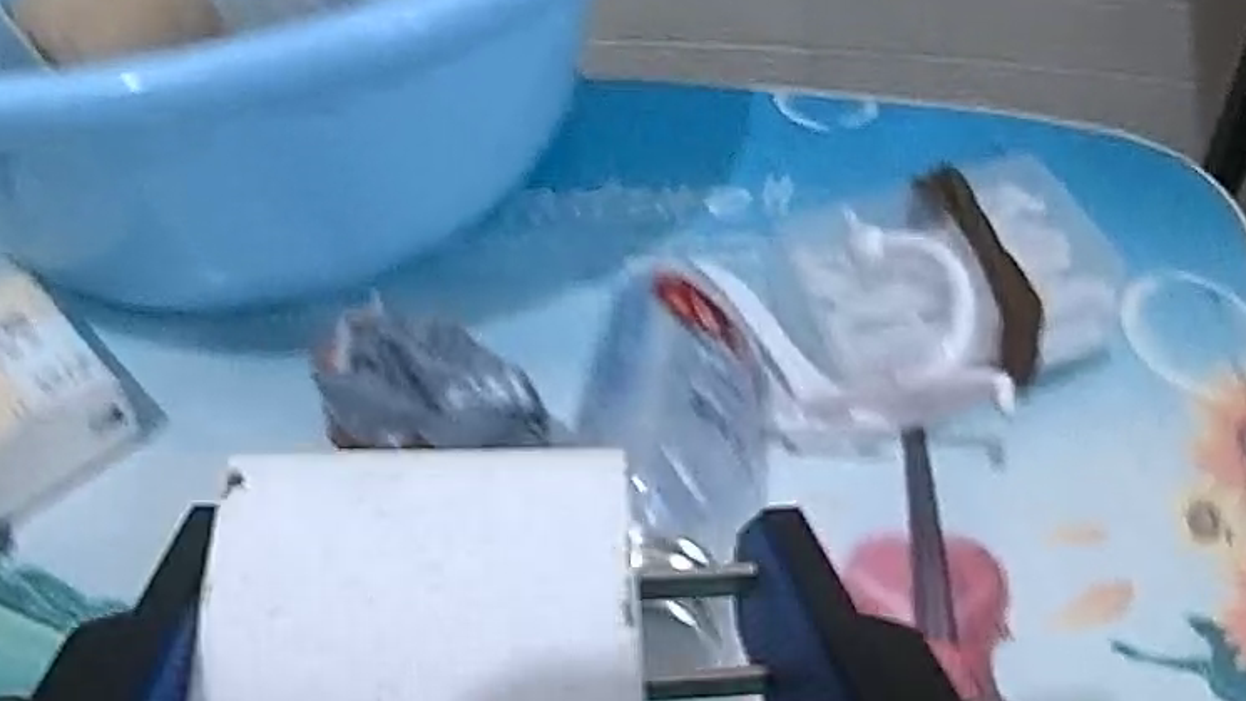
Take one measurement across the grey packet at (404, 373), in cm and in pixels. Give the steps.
Physical size ≈ 4.1 cm
Opposite edges: (311, 373), (525, 373)
Size in pixels = 525 − 311 = 214 px
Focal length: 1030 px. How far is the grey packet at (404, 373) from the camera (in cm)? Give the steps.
Depth = focal length × physical size / size in pixels = 1030 × 4.1 / 214 = 19.7 cm
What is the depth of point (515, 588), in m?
0.097
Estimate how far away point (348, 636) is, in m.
0.093
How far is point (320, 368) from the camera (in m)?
0.187
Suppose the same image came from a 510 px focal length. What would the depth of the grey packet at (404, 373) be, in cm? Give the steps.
Depth = focal length × physical size / size in pixels = 510 × 4.1 / 214 = 9.8 cm
